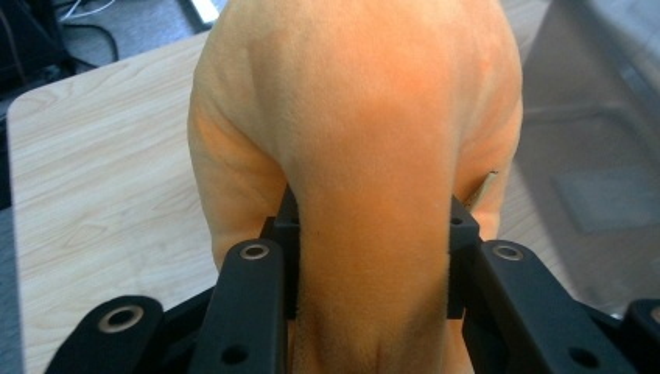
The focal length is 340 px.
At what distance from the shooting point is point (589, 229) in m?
0.252

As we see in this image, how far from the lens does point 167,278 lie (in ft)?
0.801

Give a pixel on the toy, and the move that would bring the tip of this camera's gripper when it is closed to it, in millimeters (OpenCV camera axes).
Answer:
(366,156), offset (-2, -14, -42)

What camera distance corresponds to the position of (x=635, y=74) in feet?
1.090

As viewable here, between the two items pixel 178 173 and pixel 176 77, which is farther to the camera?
pixel 176 77

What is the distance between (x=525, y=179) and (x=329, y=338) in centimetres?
25.9

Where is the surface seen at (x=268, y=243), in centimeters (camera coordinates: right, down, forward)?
(-1.4, 1.3, 7.7)

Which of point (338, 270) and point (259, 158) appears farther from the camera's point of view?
point (259, 158)

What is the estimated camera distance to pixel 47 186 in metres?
0.289

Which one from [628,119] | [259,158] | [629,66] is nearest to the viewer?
[259,158]

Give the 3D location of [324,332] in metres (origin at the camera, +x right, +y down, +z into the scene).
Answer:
(-0.001, 0.033, 0.077)

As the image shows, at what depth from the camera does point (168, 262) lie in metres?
0.250

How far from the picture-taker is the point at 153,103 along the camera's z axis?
332 mm

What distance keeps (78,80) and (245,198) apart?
35.5cm

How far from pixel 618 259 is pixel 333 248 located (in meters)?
0.267

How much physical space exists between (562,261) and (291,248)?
0.240 m

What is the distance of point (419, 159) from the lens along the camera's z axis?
0.073m

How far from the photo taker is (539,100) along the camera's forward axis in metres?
0.318
